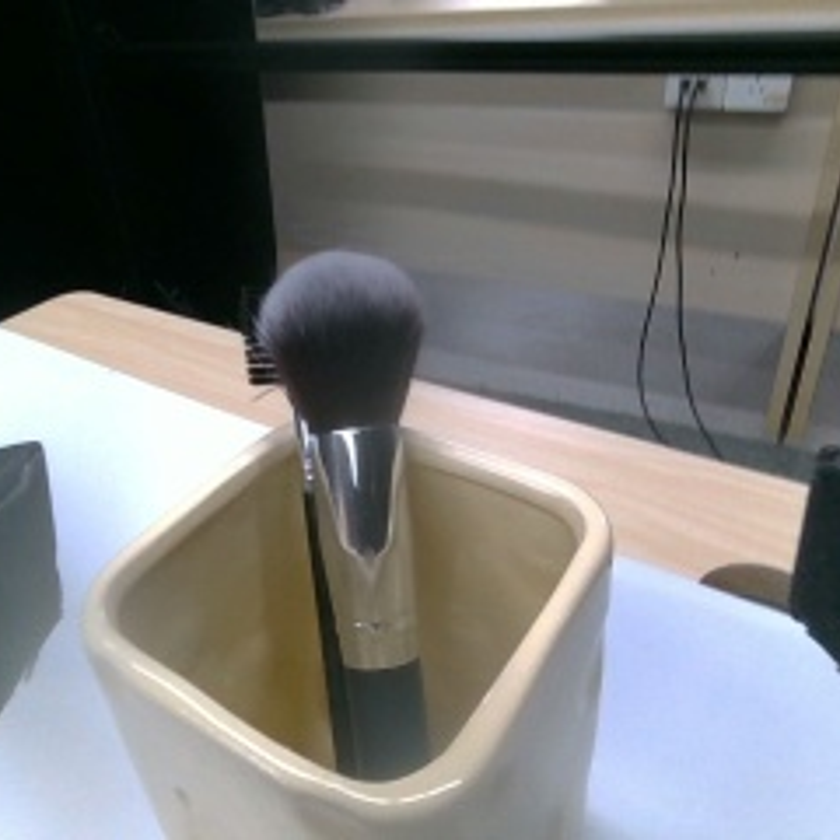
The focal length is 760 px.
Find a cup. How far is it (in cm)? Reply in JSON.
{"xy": [201, 617], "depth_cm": 16.7}
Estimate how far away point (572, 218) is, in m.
1.363
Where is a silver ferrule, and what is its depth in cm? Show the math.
Location: (355, 453)
Edges: (353, 428), (377, 665)
Apparent size = sqrt((377 - 353)^2 + (665 - 428)^2) = 238 px
Actual size ≈ 5.0 cm
Depth = focal length * actual size / apparent size = 760 * 5.0 / 238 = 16.0 cm
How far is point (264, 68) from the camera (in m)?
1.132
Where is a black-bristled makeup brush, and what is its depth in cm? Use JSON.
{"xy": [341, 323], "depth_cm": 15.2}
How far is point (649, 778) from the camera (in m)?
0.212
